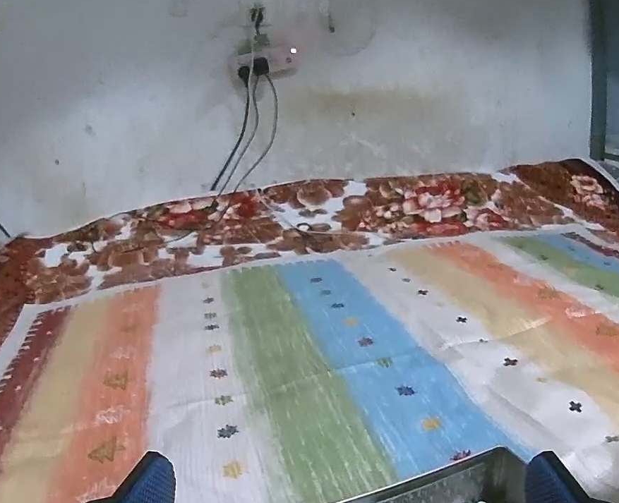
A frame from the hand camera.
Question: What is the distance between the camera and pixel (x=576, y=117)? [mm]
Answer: 1352 millimeters or so.

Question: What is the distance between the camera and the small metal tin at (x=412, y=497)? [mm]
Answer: 239 millimeters or so.

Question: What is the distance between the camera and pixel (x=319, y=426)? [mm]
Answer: 393 millimeters or so.

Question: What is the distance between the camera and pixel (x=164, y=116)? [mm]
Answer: 1158 millimeters or so.

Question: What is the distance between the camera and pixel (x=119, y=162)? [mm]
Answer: 1169 millimeters or so.

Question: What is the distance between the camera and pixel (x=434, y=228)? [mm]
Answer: 1059 millimeters or so.

